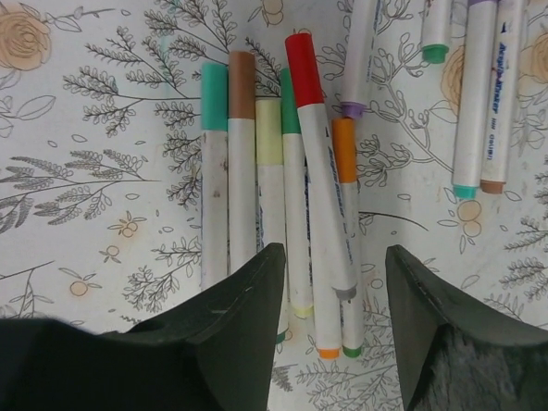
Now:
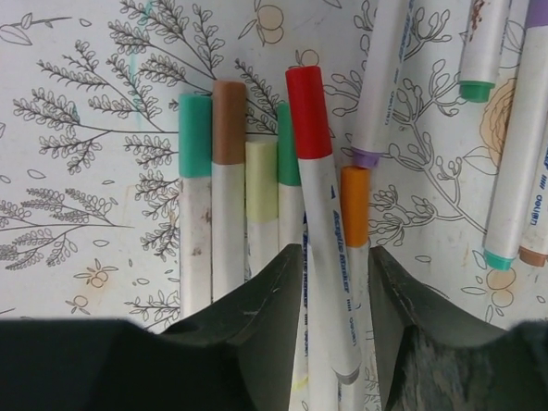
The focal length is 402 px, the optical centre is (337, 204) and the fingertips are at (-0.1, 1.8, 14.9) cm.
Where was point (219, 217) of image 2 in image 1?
[235, 162]
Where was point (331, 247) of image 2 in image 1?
[327, 178]
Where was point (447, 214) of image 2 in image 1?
[421, 157]
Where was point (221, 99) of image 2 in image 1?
[235, 64]
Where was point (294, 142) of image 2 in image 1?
[294, 96]
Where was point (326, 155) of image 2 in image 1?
[320, 102]
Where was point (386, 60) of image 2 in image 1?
[364, 31]
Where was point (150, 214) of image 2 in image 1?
[175, 168]
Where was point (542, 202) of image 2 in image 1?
[495, 139]
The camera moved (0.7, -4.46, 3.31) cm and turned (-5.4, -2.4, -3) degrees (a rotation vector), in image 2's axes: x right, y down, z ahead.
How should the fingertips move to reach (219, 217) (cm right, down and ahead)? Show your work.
In image 1: (235, 162)
Lens distortion: small
Without the rotation = (235, 162) rotated by (5.4, 2.4, 3) degrees = (255, 119)
Parallax in y = 119 - 217 = -98 px
Pixels from centre = 119 - 204 = -85 px
Depth = (focal length · move down - pixels from centre · move ahead) / parallax = (402 · (-4.46) - (-85) · 3.31) / (-98) = (-1792.92 - (-281.35)) / (-98) = -1511.57 / (-98) = 15.4 cm
Right of the camera = (x - centre x) · depth / focal length = (219 - 337) · 15.4 / 402 = -4.5 cm
Down from the camera = (y - centre y) · depth / focal length = (217 - 204) · 15.4 / 402 = 0.5 cm
From the fingertips = (right, down, depth) - fingertips = (-4.5, 0.5, 15.4) - (-0.1, 1.8, 14.9) = (-4.4, -1.3, 0.5) cm
If I closed now, would that point be between the fingertips? maybe
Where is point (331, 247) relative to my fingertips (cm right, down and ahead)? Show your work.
In image 1: (327, 178)
Lens distortion: small
Without the rotation = (327, 178) rotated by (5.4, 2.4, 3) degrees = (346, 140)
Parallax in y = 140 - 247 = -107 px
Pixels from centre = 140 - 204 = -64 px
Depth = (focal length · move down - pixels from centre · move ahead) / parallax = (402 · (-4.46) - (-64) · 3.31) / (-107) = (-1792.92 - (-211.84)) / (-107) = -1581.08 / (-107) = 14.8 cm
Right of the camera = (x - centre x) · depth / focal length = (331 - 337) · 14.8 / 402 = -0.2 cm
Down from the camera = (y - centre y) · depth / focal length = (247 - 204) · 14.8 / 402 = 1.6 cm
From the fingertips = (right, down, depth) - fingertips = (-0.2, 1.6, 14.8) - (-0.1, 1.8, 14.9) = (-0.1, -0.2, -0.1) cm
If I closed now, would that point be between the fingertips? yes
